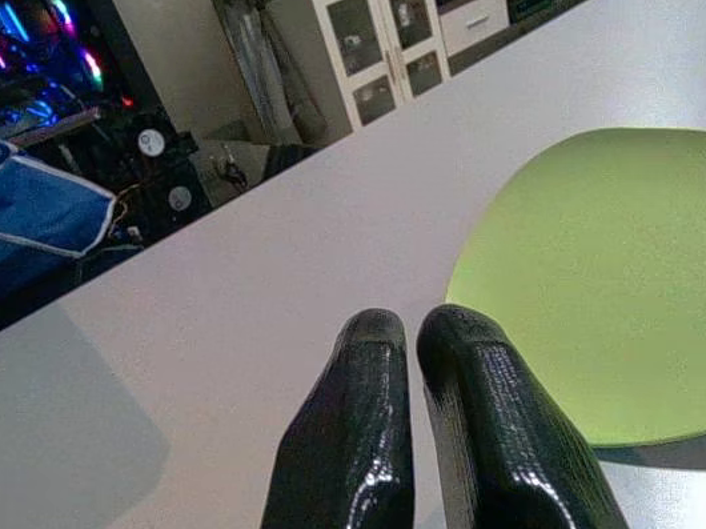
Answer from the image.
**I'd like the distance from the camera to the point at (x=464, y=333).**
about 78 millimeters

**How far off is the point at (x=11, y=239) from whoever took this picture?**
about 687 millimeters

**depth of the point at (x=472, y=417)**
about 65 millimeters

